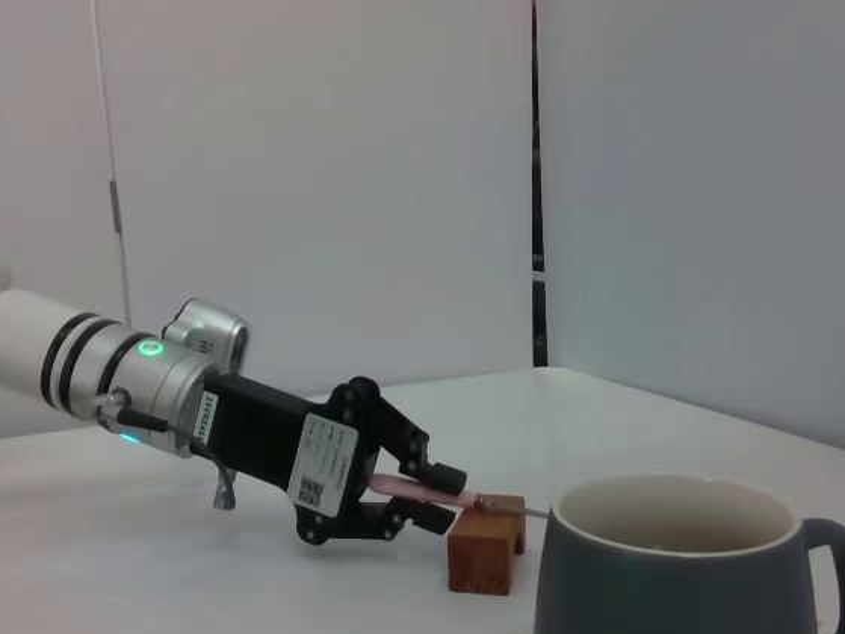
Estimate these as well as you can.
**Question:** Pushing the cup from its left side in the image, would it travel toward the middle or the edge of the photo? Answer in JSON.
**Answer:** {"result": "the edge"}

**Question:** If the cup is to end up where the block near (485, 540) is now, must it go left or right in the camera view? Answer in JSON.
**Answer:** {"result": "left"}

